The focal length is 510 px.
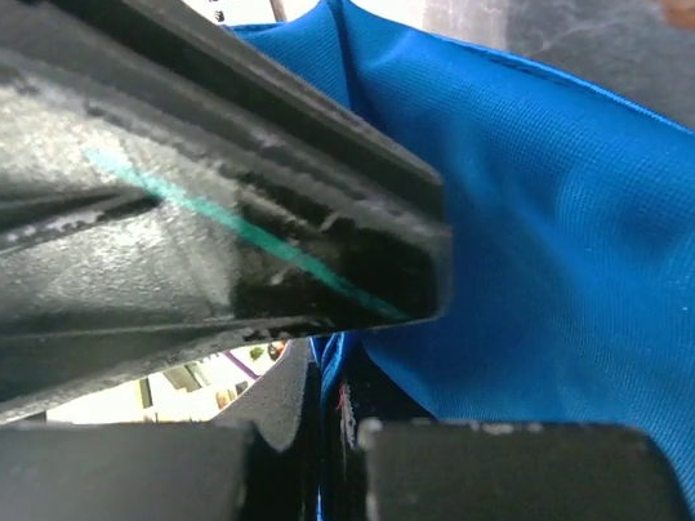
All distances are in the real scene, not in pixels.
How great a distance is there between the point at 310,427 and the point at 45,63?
0.190ft

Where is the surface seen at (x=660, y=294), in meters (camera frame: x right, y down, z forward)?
(0.041, 0.005, 0.067)

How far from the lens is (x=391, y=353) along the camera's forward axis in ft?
0.413

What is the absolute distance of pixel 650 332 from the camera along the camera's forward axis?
0.234 ft

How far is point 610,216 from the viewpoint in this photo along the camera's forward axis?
0.068m

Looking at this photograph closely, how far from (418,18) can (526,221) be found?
73mm

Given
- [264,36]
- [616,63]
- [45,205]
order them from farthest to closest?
1. [264,36]
2. [616,63]
3. [45,205]

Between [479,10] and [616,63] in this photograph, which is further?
[479,10]

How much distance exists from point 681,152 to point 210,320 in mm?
62

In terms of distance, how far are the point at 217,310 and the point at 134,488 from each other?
31 millimetres

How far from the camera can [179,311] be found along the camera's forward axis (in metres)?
0.062

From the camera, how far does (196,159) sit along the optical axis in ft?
0.151

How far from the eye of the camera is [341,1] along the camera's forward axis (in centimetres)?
10.2

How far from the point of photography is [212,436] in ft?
0.111

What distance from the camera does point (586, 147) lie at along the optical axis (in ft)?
0.229

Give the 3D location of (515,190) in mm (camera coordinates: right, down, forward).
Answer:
(27, -11, 82)

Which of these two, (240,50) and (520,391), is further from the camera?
(520,391)

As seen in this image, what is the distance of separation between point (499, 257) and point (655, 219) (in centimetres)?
3.0

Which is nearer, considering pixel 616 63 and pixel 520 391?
pixel 616 63

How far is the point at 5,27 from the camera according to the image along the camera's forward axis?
4.3 centimetres

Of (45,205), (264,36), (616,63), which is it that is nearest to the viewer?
(45,205)

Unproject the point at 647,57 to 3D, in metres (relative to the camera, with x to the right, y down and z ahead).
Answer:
(0.041, -0.028, 0.069)

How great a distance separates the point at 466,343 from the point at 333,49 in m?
0.066
